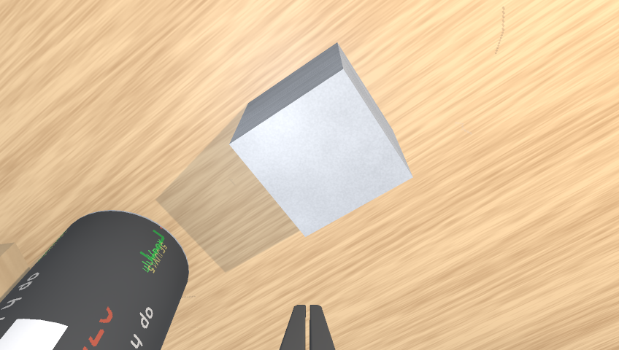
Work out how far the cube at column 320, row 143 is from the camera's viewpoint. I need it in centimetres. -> 14.8 cm
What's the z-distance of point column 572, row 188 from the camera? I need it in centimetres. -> 20.7 cm
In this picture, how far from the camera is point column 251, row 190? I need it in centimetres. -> 21.0 cm
